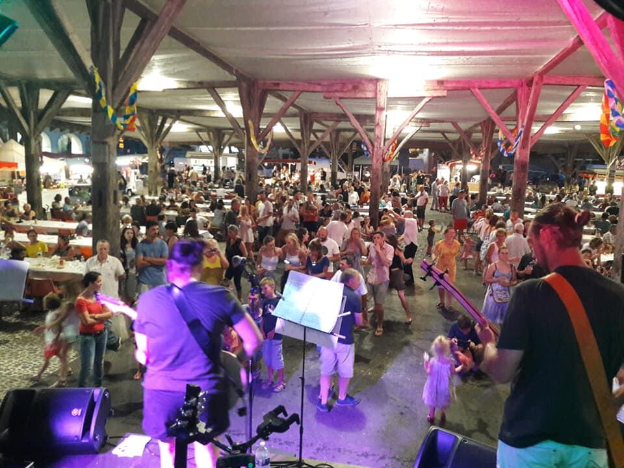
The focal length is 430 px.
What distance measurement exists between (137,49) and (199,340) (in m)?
4.12

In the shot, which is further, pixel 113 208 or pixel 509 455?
pixel 113 208

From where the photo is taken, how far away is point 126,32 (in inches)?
251

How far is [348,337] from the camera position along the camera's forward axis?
3.93 meters

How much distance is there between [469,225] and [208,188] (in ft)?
42.6

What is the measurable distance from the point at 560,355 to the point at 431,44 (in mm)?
6156

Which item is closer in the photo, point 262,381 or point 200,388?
point 200,388

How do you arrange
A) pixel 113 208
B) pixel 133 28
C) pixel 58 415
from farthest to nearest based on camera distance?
pixel 133 28, pixel 113 208, pixel 58 415

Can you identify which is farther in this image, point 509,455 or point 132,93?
point 132,93

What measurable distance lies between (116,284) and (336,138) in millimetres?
18691

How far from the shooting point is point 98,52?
4.74 metres

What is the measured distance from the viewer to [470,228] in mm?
14844

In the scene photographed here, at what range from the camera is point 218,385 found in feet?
7.58

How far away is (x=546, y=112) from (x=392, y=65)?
7392 mm

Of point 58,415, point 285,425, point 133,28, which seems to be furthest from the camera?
point 133,28

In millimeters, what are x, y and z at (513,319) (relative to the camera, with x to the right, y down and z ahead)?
(737, 312, 1554)

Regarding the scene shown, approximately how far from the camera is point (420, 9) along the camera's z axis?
5.03 m

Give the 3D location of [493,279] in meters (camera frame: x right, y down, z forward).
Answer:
(2.19, 0.55, 5.14)

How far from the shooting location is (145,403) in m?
2.34

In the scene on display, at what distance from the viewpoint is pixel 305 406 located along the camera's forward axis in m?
4.07

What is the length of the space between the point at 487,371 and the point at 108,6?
5207mm

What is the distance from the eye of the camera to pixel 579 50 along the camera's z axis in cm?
664

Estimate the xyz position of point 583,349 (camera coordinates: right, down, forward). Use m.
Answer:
(0.96, 0.41, 1.50)
